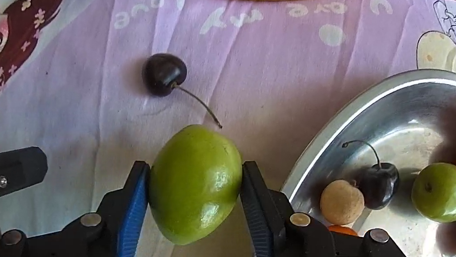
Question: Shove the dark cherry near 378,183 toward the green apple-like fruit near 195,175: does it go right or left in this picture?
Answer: left

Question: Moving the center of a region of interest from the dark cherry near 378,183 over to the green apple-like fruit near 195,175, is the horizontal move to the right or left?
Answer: left

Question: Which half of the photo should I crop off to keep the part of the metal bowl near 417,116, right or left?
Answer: left

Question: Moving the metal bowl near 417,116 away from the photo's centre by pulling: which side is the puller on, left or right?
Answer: right

